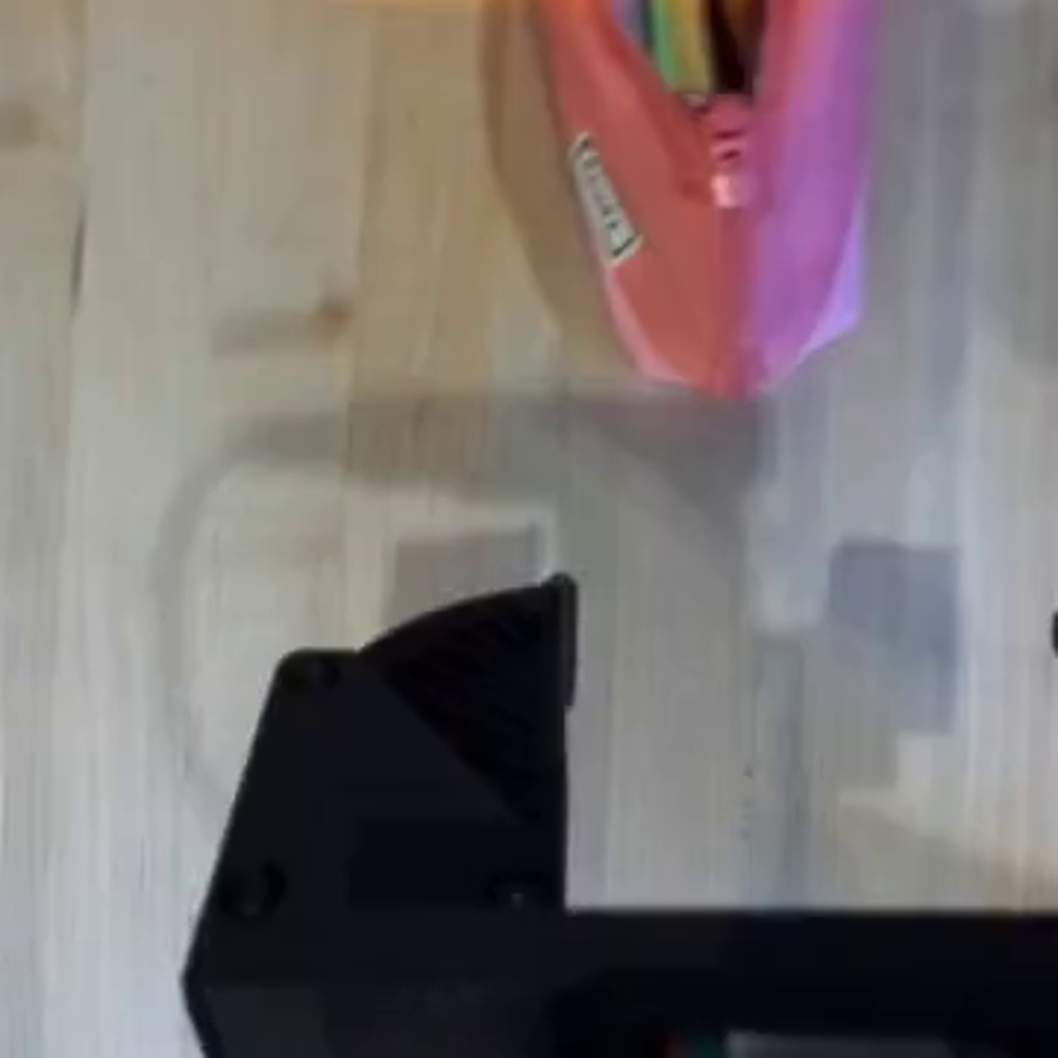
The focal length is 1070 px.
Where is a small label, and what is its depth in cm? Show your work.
Location: (609, 221)
Opposite edges: (572, 149), (627, 256)
Size in pixels = sqrt((627 - 572)^2 + (256 - 149)^2) = 120 px
Physical size ≈ 3.8 cm
Distance = focal length * physical size / size in pixels = 1070 * 3.8 / 120 = 33.9 cm
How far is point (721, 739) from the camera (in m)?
0.36
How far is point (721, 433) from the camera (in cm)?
36.0
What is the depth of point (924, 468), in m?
0.36
